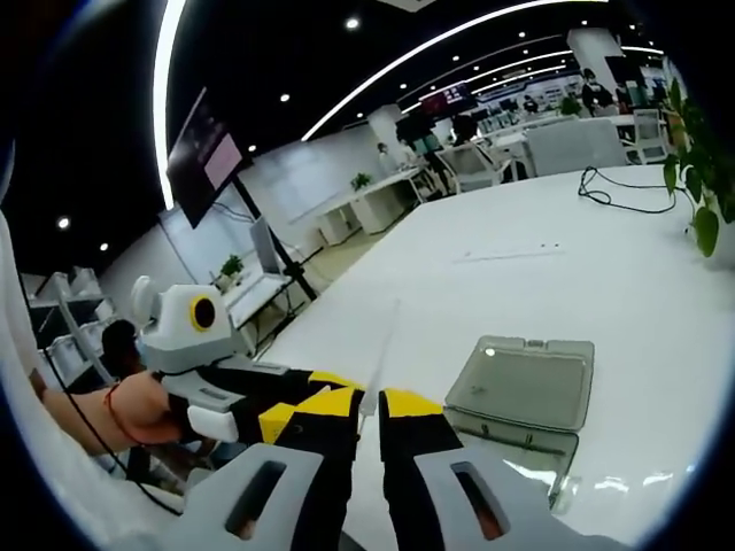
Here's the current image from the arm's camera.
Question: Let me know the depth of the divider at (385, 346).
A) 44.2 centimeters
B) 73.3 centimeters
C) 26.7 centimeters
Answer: A)

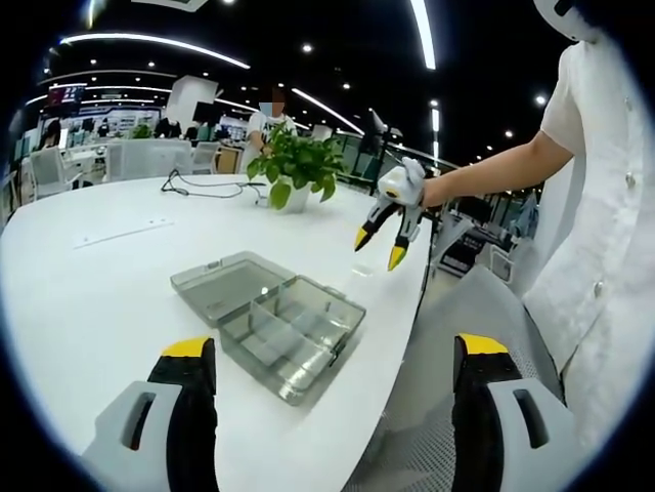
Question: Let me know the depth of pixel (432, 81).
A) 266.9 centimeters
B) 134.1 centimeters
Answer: A)

